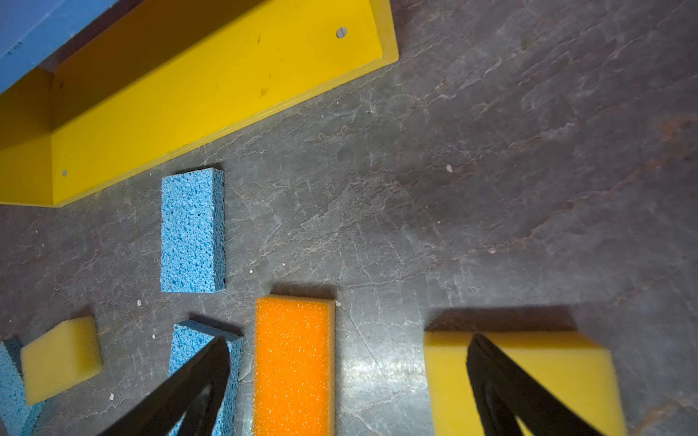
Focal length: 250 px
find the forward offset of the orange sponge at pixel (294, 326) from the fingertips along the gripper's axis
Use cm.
Around 8.0 centimeters to go.
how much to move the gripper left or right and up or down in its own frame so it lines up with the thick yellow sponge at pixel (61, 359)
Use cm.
Go 33.8 centimeters to the left and 19.3 centimeters down.
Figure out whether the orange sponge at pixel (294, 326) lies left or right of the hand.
left
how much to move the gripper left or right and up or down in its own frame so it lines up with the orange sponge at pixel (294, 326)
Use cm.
In the gripper's own frame, pointing the fingers straight at the orange sponge at pixel (294, 326) calls for a shift of 3.9 centimeters to the left and 8.2 centimeters down.
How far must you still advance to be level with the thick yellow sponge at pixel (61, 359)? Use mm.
131 millimeters from the fingertips.
